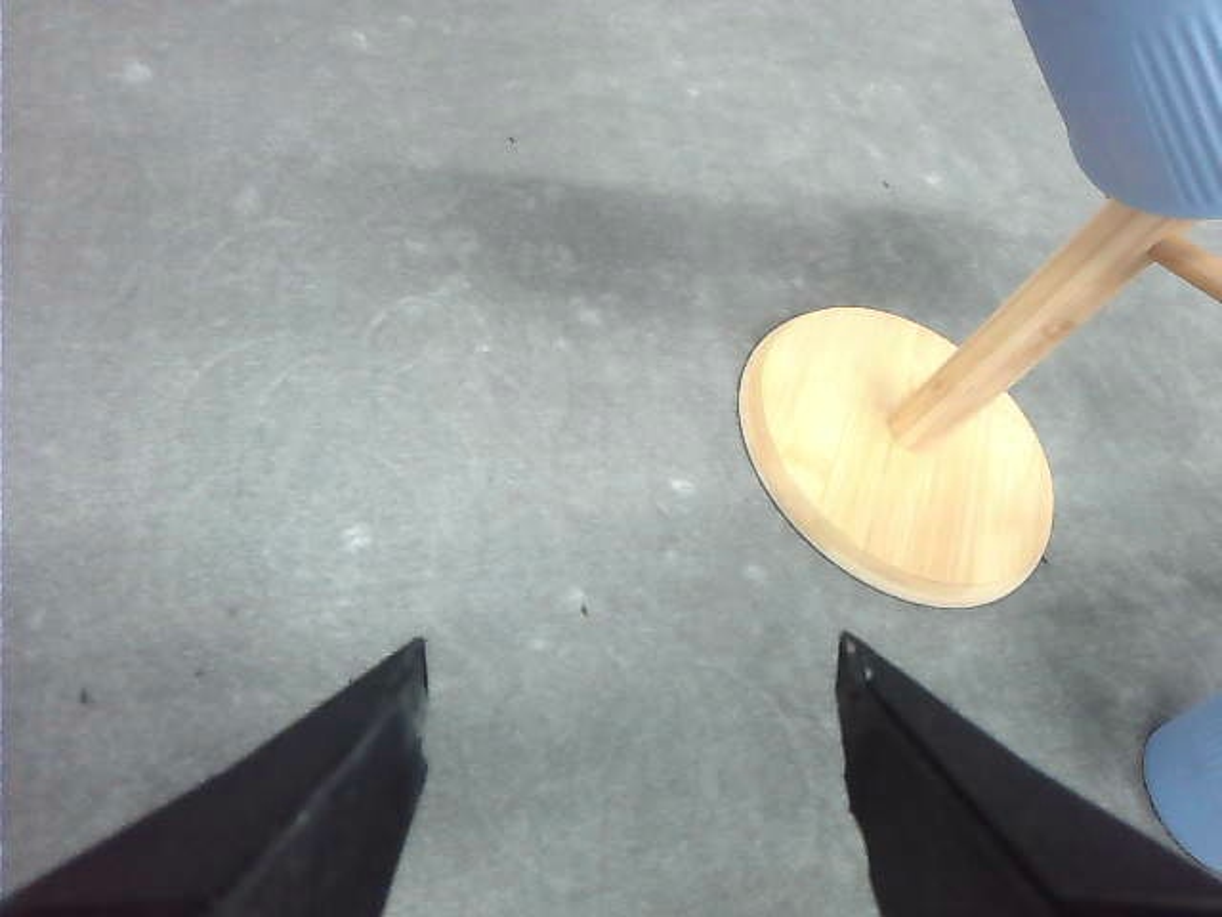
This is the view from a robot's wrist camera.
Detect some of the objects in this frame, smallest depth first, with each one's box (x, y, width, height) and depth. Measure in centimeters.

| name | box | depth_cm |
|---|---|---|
| blue cup | [1014, 0, 208, 218] | 21.2 |
| wooden mug holder | [739, 201, 483, 407] | 38.0 |

